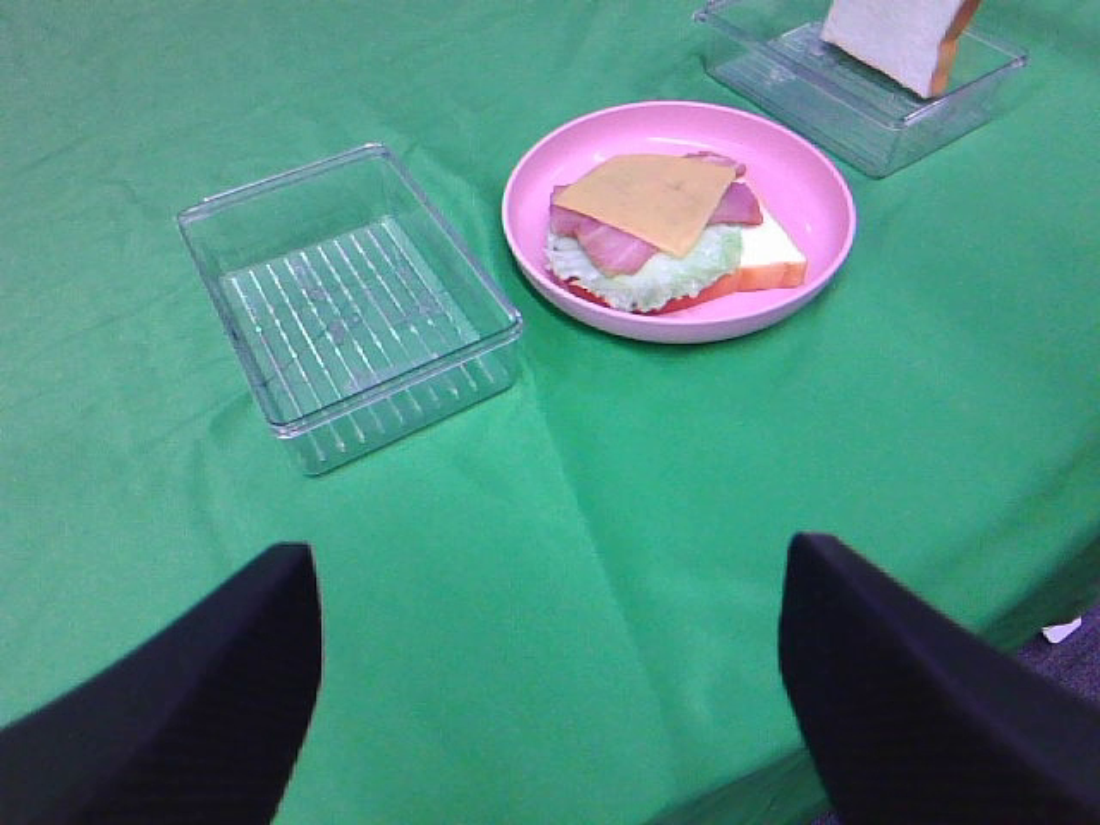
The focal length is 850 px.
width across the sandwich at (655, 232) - 142 millimeters
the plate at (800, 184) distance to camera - 541 millimeters
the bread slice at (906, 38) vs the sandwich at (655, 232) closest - the sandwich
